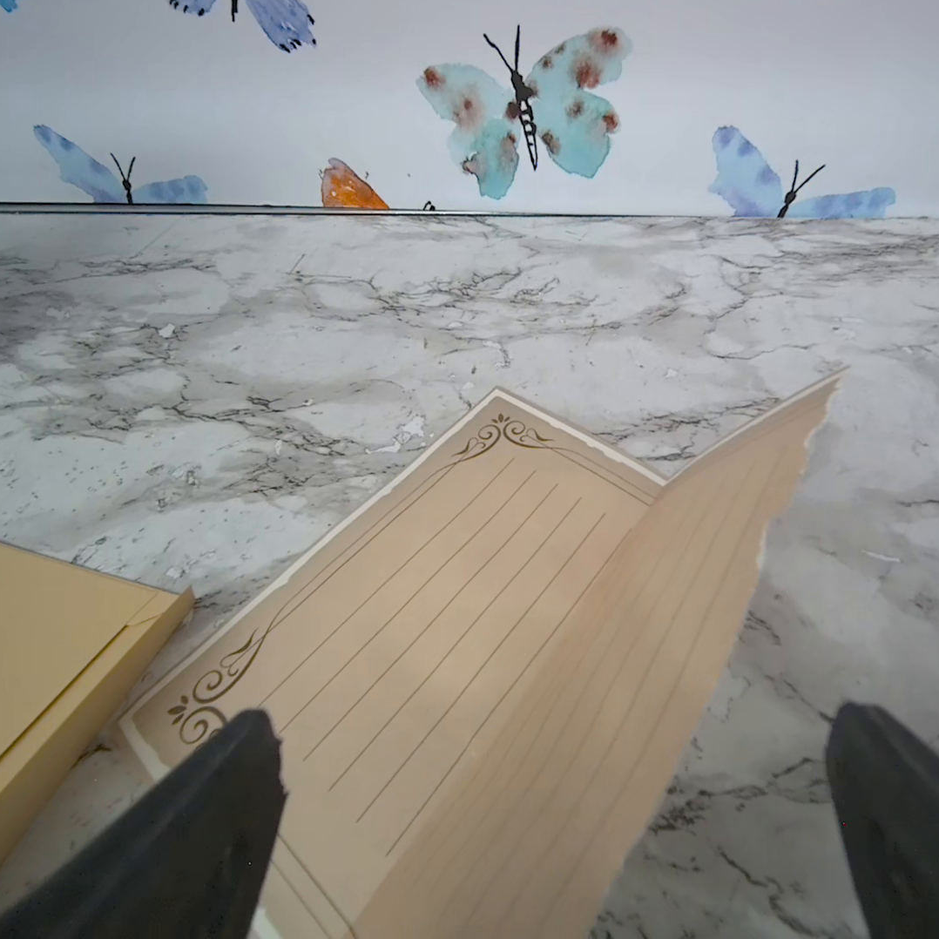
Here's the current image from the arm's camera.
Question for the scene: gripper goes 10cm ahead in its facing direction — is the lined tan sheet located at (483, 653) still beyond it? Nope.
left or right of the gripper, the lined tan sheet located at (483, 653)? Left, as far as I can tell.
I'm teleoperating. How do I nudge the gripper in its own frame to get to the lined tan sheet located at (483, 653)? Move 2.1cm left, 6.6cm down and 7.8cm forward.
